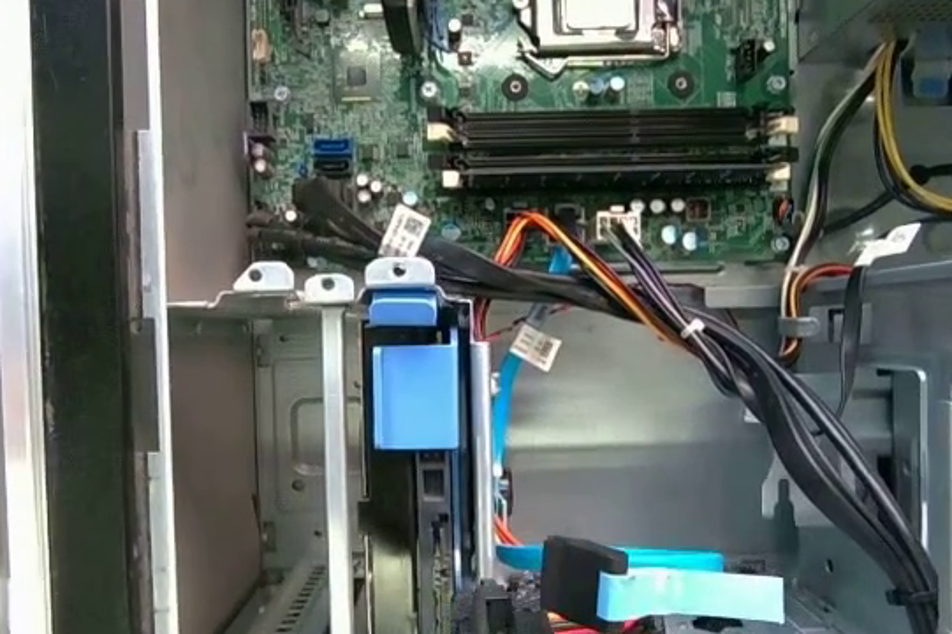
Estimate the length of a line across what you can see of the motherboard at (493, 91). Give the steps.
Actual size ≈ 24.4 cm
Edge pixels: (248, 91), (790, 91)
Size in pixels = 790 - 248 = 542 px
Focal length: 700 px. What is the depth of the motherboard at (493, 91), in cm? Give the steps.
Depth = focal length * actual size / size in pixels = 700 * 24.4 / 542 = 31.5 cm
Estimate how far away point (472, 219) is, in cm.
31.1
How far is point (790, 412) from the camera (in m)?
0.227
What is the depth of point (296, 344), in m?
0.327
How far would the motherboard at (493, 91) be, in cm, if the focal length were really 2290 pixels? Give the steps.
Depth = focal length * actual size / size in pixels = 2290 * 24.4 / 542 = 103.1 cm
